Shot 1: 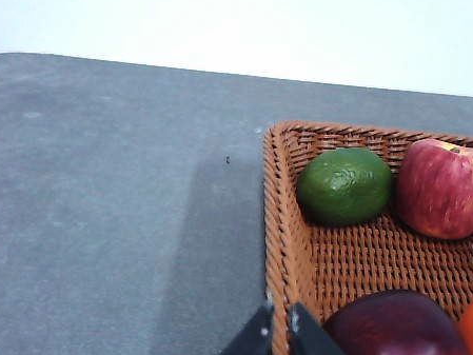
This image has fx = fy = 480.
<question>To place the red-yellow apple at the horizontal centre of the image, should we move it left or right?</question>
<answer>Left</answer>
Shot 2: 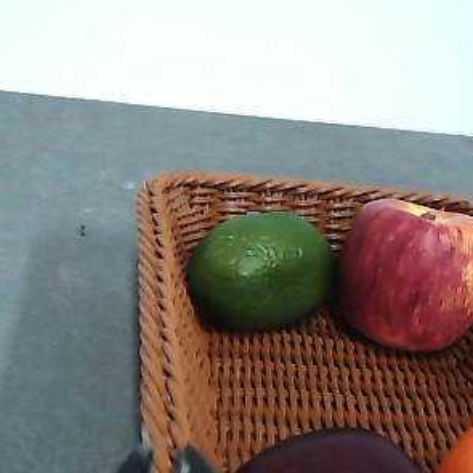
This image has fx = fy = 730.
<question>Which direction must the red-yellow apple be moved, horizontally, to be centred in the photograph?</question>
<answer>Left</answer>
